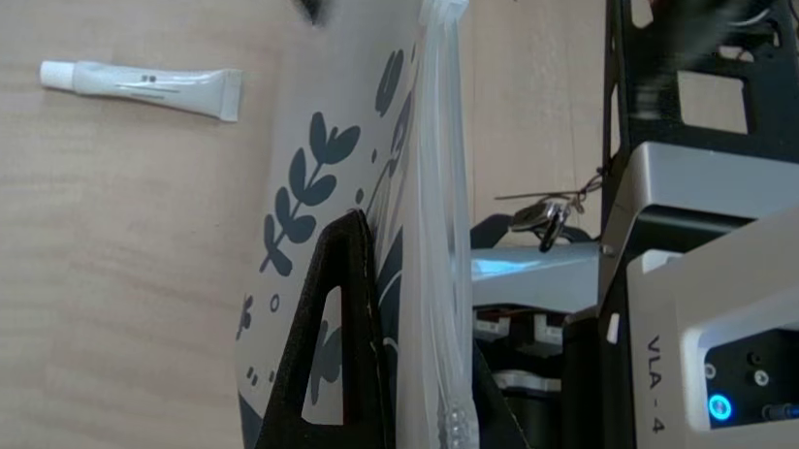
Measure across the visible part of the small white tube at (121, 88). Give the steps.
Real span ≈ 7.4 cm
Opposite edges: (44, 85), (239, 95)
Apparent span = √((239 - 44)² + (95 - 85)²) = 195 px
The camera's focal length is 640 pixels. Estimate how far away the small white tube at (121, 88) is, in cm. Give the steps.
Distance from the camera = focal length · real span / apparent span = 640 · 7.4 / 195 = 24.3 cm
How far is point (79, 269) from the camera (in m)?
0.222
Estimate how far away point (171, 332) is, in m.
0.219
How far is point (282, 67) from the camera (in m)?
0.261
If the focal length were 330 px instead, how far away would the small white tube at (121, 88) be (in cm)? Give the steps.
Distance from the camera = focal length · real span / apparent span = 330 · 7.4 / 195 = 12.5 cm
